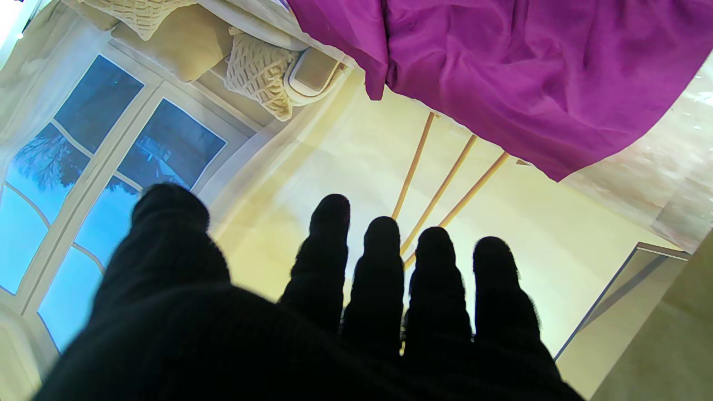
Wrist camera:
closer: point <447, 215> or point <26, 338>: point <447, 215>
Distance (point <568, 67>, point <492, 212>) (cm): 40.0
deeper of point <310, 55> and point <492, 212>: point <310, 55>
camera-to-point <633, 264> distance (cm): 45.0
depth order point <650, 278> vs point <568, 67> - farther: point <650, 278>
